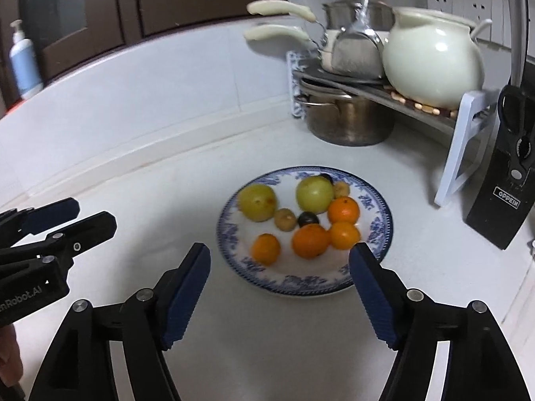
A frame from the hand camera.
Q1. Does the orange at pixel column 310, row 242 measure less than 8 cm from side to side? Write 1 for yes and 0 for no.
A1. 1

Q2. In this picture, how far from the camera is the rack at pixel column 477, row 110? (in cm)
A2. 20.3 cm

Q3. Please tell me the depth of the orange at pixel column 310, row 242 as seen from the camera. (in cm)
A3. 24.0 cm

Q4. Depth to the blue-patterned plate, please. (in cm)
A4. 23.7 cm

